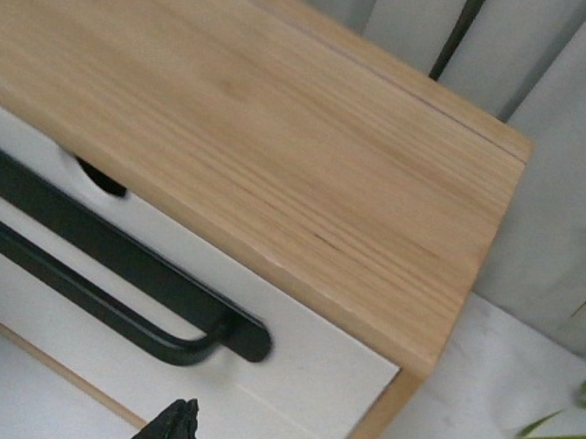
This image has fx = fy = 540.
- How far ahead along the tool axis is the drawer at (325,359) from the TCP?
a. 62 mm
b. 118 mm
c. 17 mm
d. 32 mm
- b
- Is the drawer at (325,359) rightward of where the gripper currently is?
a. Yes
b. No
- b
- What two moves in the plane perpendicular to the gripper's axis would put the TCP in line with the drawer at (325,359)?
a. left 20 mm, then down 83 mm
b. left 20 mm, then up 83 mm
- a
